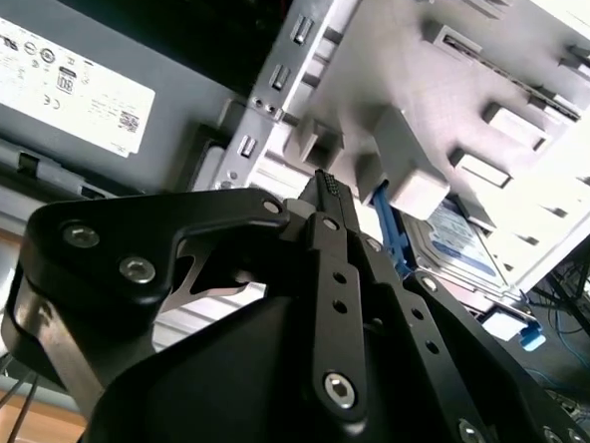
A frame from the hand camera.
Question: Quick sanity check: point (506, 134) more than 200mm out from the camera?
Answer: yes

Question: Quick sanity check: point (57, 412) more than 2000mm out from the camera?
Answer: no

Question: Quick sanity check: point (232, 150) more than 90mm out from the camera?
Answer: yes

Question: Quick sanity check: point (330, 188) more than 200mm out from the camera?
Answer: no

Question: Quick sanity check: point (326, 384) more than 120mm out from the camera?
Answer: no

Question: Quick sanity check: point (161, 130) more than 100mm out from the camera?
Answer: yes

